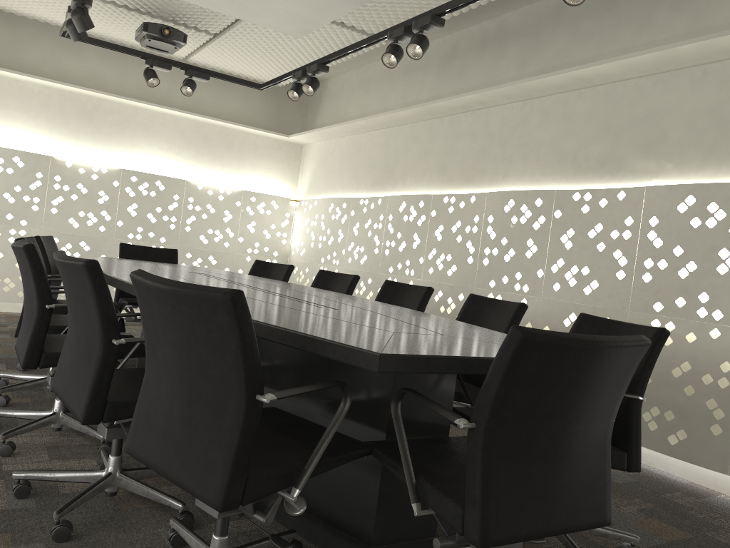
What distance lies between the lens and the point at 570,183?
3.77m

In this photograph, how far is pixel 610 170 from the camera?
3.54 m

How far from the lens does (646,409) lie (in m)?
3.14

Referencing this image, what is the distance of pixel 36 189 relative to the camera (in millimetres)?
5488

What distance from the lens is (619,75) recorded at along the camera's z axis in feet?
11.3

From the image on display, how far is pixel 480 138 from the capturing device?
4.49 m

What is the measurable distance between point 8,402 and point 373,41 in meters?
2.59

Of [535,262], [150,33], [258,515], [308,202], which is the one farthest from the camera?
[308,202]

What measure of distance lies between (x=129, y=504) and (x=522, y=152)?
3.17m

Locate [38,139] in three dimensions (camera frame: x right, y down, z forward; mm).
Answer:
(-2889, -1188, 5588)

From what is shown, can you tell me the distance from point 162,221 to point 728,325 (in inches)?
192

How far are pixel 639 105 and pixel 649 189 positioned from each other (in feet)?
1.69

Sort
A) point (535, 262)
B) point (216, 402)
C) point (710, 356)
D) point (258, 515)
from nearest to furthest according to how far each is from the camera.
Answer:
point (216, 402)
point (258, 515)
point (710, 356)
point (535, 262)

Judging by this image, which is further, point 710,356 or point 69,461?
point 710,356

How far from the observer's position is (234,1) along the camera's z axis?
3.43 metres

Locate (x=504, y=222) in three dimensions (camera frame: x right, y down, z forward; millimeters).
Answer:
(904, -335, 4099)

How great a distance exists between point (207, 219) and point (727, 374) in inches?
190

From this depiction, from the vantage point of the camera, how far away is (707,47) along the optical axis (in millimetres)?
2924

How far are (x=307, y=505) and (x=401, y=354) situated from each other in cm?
79

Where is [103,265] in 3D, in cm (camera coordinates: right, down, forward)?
(-130, -4, 314)

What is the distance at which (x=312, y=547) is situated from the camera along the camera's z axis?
1.83 metres

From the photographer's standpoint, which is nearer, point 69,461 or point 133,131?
point 69,461

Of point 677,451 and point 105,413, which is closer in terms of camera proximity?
point 105,413
